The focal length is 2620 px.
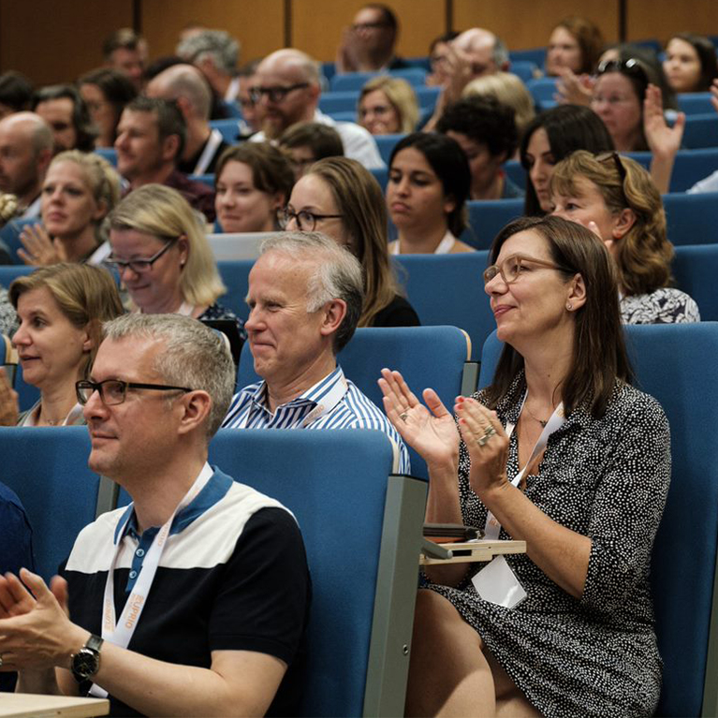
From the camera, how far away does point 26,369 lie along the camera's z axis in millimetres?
5299

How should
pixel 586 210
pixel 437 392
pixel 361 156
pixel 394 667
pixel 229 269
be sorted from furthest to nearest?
pixel 361 156 > pixel 229 269 > pixel 586 210 > pixel 437 392 > pixel 394 667

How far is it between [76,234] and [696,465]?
13.7ft

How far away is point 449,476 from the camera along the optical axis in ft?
13.3

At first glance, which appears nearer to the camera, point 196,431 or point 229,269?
point 196,431

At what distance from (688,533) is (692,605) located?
136 millimetres

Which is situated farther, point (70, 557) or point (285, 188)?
point (285, 188)

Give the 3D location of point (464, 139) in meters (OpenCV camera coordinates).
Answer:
(0.34, -0.71, 8.45)

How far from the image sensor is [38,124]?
30.5 ft

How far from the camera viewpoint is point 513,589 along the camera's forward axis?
156 inches

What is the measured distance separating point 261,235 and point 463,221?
638 mm

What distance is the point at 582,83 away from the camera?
10467mm

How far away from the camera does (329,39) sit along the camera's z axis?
18968 millimetres

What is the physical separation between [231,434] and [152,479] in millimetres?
359

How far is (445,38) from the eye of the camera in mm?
16060

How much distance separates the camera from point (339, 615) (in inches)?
136

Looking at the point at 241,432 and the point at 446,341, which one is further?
the point at 446,341

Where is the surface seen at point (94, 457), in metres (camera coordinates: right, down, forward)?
(-0.35, 0.13, 3.47)

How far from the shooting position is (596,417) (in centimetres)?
402

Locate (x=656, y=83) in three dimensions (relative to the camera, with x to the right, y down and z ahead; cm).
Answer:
(102, -94, 897)

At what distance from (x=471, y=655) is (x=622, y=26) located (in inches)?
566

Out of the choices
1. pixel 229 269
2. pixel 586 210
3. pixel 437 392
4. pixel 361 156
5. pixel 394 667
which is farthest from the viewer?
pixel 361 156

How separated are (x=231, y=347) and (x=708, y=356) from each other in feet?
5.72
